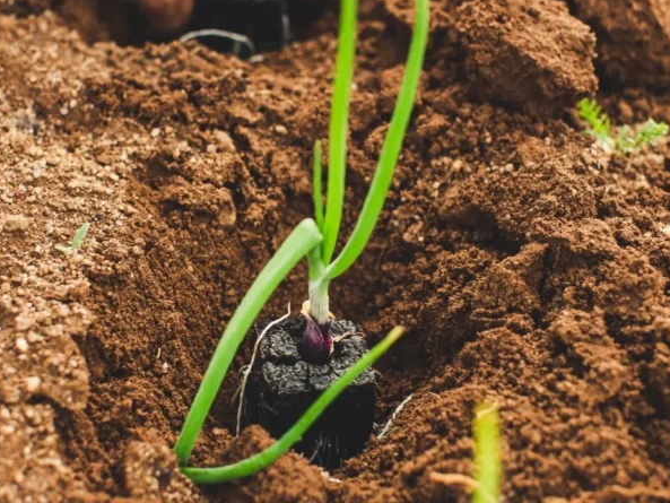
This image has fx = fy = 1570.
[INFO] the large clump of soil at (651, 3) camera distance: 537 mm
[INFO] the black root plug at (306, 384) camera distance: 456 mm
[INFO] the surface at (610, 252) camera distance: 466 mm
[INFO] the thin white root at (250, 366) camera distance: 472 mm
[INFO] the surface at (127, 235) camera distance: 485 mm
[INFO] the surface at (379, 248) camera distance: 511 mm
